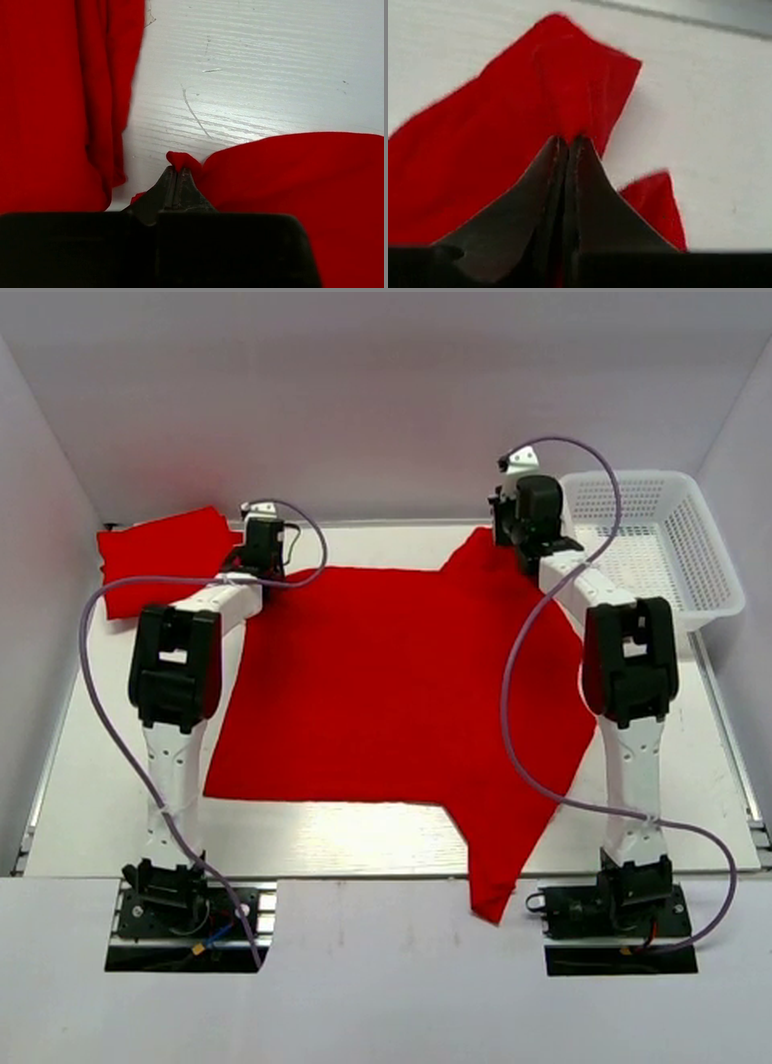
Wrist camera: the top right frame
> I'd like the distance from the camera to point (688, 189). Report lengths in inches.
10.1
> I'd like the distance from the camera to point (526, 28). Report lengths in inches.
10.5
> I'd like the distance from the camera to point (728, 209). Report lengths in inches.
10.0
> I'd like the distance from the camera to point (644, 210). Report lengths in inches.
9.8
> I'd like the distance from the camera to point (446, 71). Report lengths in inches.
10.2
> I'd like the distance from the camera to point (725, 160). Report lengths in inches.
10.2
